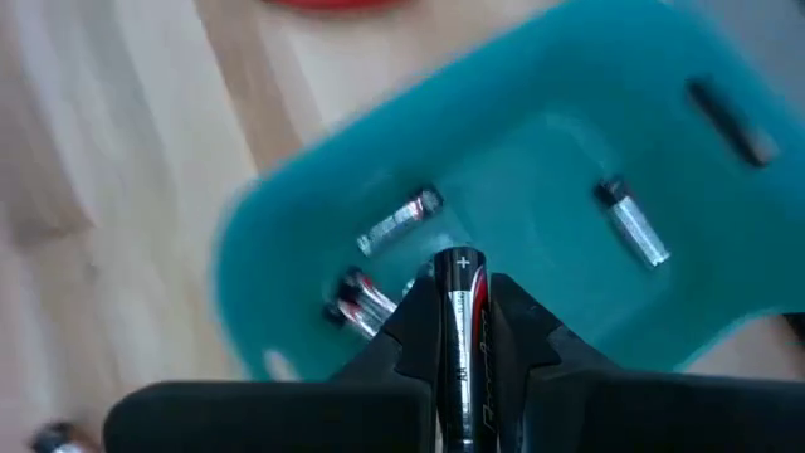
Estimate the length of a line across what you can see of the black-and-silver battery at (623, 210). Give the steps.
Actual size ≈ 5.1 cm
Opposite edges: (605, 181), (658, 264)
Size in pixels = √((658 - 605)² + (264 - 181)²) = 98 px
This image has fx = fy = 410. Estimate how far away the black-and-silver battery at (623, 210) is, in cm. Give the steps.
Distance from the camera = focal length × actual size / size in pixels = 410 × 5.1 / 98 = 21.3 cm
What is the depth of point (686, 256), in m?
0.208
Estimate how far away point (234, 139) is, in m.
0.231
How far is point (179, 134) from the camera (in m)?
0.232
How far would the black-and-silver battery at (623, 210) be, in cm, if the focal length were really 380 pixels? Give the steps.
Distance from the camera = focal length × actual size / size in pixels = 380 × 5.1 / 98 = 19.8 cm
